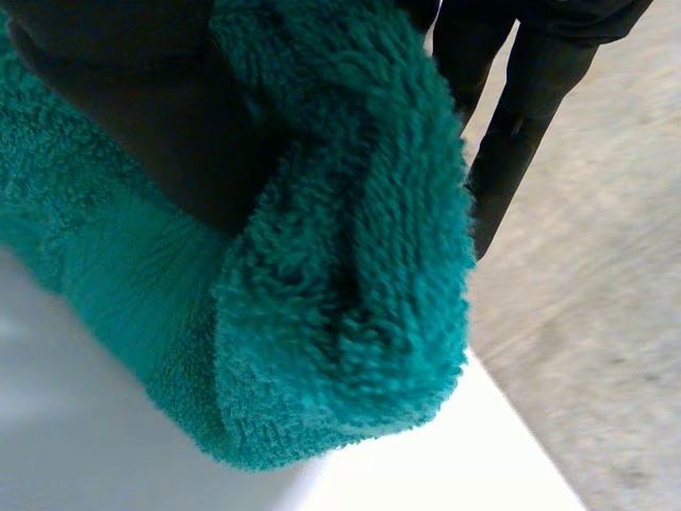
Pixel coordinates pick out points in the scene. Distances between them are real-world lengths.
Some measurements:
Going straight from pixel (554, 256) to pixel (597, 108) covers 23.9 centimetres.
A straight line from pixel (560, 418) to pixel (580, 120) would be 44.5 centimetres long.
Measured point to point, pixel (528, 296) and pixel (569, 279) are 6.2 centimetres apart.
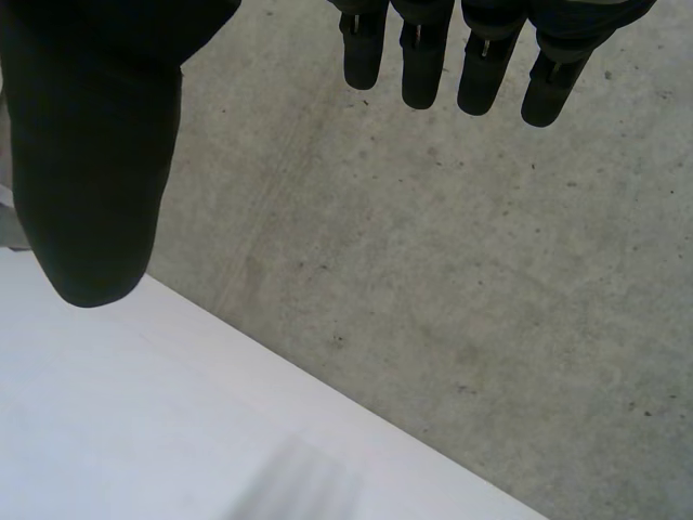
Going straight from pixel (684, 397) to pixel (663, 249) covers 20.4 centimetres.
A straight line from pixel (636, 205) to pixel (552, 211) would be 10.6 centimetres long.
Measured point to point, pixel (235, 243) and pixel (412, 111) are 35.5 centimetres apart.
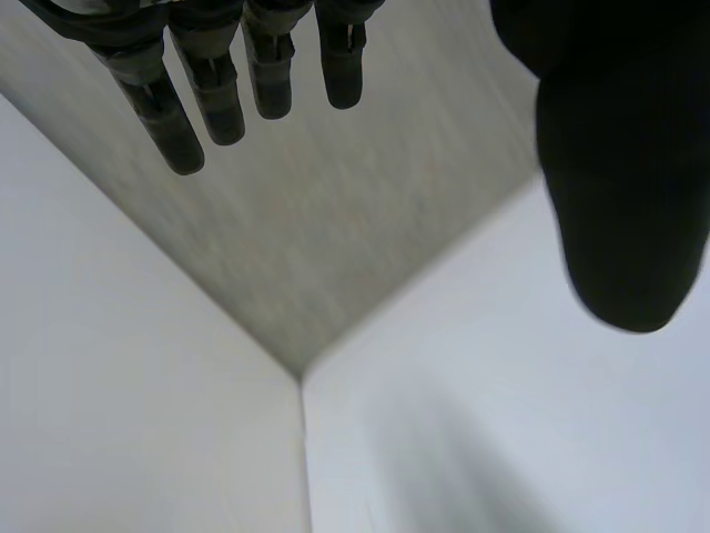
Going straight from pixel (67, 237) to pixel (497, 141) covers 63.0 centimetres.
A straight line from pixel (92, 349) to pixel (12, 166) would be 26.1 centimetres long.
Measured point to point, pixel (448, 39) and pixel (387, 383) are 51.7 centimetres apart.
